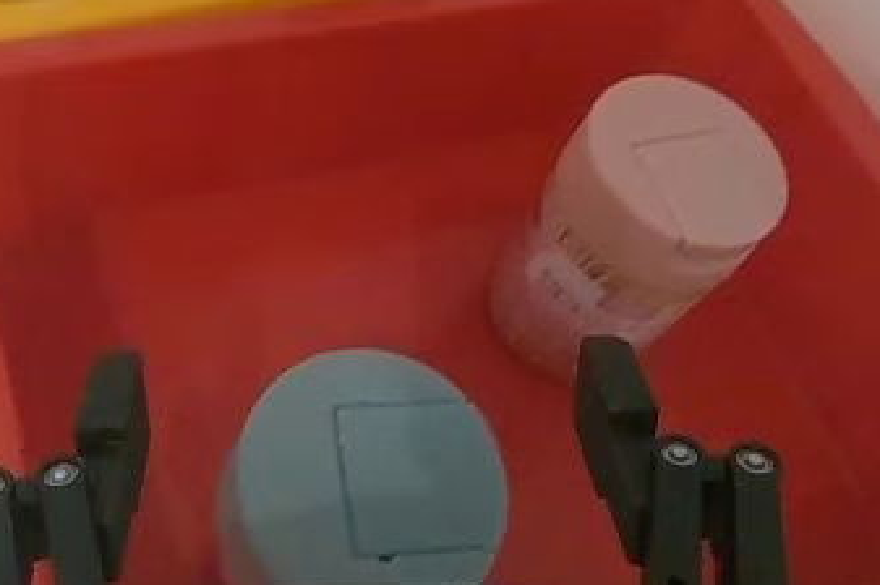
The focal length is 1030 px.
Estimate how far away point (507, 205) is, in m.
0.314
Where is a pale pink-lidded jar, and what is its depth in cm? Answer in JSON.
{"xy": [643, 215], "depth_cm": 22.5}
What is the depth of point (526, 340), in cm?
27.8
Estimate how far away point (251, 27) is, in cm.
25.0
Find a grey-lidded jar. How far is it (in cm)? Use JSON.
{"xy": [356, 481], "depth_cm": 17.7}
